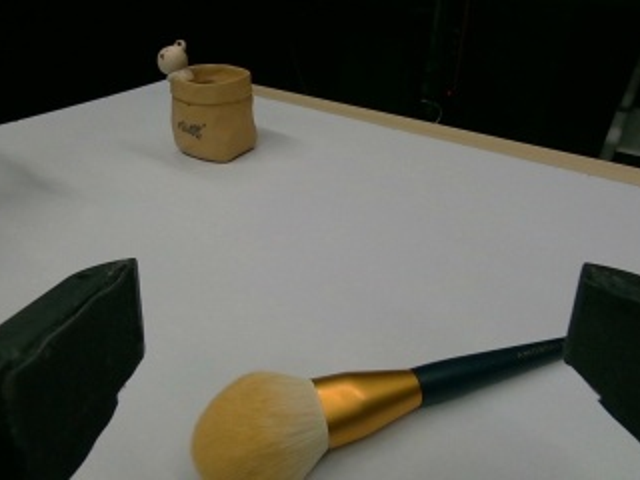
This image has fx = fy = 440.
Which is farther away in this picture, the makeup brush at 357,405 or the point at 415,299? -> point at 415,299
What's the range from the camera to the bear pot at 211,111? Report lengths in mm. -> 397
Camera-to-point at 441,135 range? Report lengths in mm. -> 535
Checking: how far is the point at 445,57 from my camera right now? Report lengths in mm. -> 1758
Say the depth of the point at 455,71. Report lengths in mm. -> 1766
